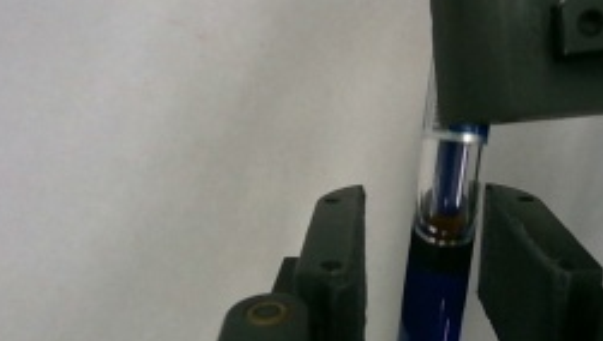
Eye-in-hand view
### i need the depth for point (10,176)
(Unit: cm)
15.9 centimetres

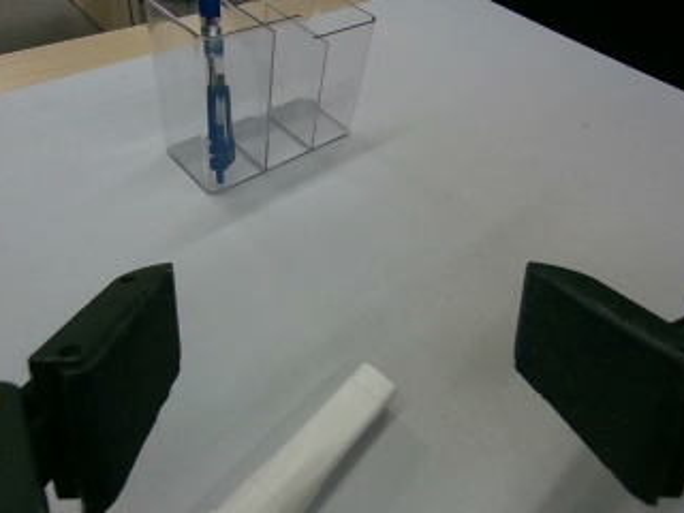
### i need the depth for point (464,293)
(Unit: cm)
27.1 centimetres

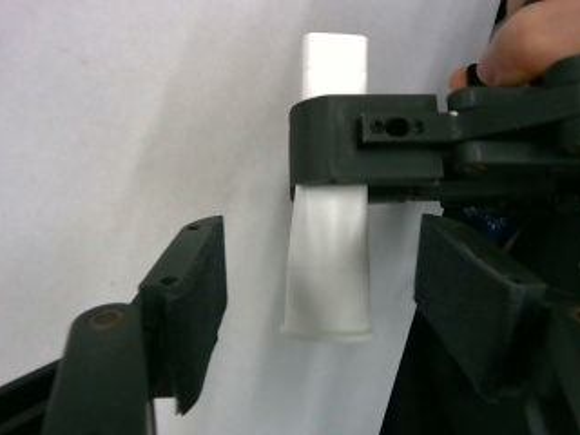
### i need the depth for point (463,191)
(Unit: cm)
12.5 centimetres

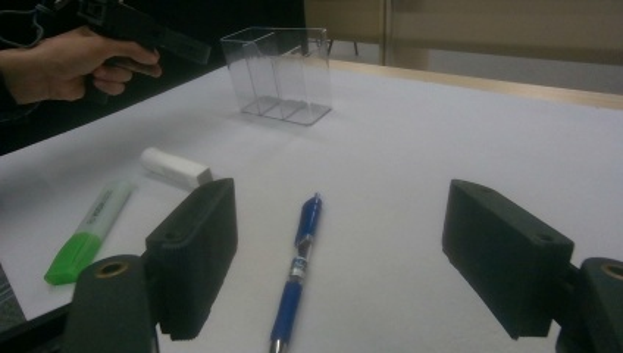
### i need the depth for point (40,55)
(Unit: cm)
30.7 centimetres

